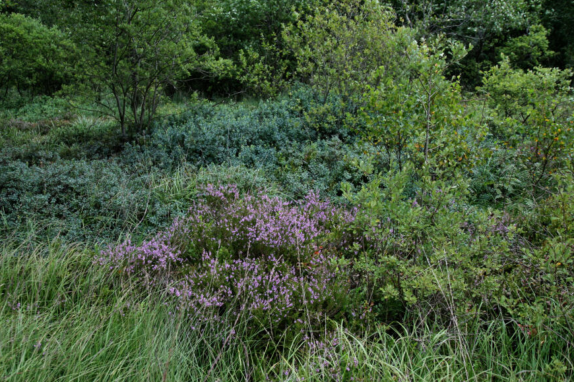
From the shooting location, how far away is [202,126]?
704 centimetres

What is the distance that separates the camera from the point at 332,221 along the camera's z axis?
398cm

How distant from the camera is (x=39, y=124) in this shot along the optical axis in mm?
9047

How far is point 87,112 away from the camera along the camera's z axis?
10.0m

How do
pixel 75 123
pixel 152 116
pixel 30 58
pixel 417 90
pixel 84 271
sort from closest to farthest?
pixel 84 271 < pixel 417 90 < pixel 152 116 < pixel 75 123 < pixel 30 58

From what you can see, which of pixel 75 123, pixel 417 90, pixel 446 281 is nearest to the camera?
pixel 446 281

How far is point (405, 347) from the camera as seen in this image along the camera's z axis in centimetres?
242

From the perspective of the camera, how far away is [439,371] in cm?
239

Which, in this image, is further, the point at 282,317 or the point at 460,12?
the point at 460,12

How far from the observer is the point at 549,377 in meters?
2.31

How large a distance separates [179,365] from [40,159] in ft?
16.7

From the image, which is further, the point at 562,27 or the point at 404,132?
the point at 562,27

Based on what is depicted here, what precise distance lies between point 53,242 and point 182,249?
1.12m

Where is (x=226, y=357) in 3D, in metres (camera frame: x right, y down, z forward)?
(-0.39, 1.08, 2.56)

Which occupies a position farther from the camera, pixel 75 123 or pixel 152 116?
pixel 75 123

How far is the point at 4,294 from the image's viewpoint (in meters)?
2.85

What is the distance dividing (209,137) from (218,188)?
75.9 inches

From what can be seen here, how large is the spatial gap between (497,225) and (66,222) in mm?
4179

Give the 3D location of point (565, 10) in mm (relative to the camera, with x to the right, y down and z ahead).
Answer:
(10224, -6640, 15538)

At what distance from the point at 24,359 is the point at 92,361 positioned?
13.1 inches

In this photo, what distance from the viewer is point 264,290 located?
2834 mm

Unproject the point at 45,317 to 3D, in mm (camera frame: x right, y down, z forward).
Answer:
(-1593, 835, 2562)

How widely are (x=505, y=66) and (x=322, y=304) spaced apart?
5058 millimetres
